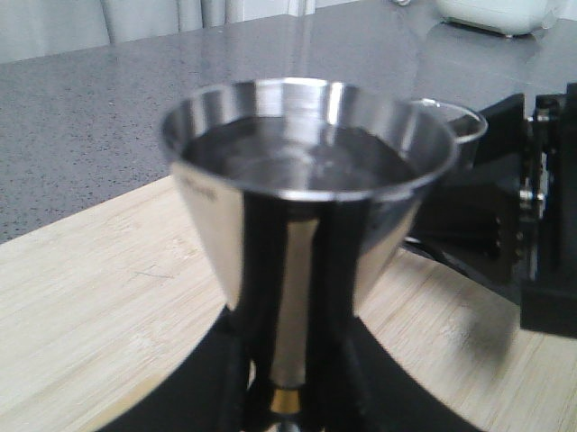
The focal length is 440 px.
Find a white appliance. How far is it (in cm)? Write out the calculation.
Pixel: (508, 17)
Opposite edges: (444, 18), (555, 18)
Size in the image = 555 - 444 = 111 px
Physical size ≈ 21.0 cm
Depth = focal length · physical size / size in the image = 440 · 21.0 / 111 = 83.2 cm
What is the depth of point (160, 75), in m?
0.51
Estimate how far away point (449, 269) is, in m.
0.26
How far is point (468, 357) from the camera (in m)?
0.21
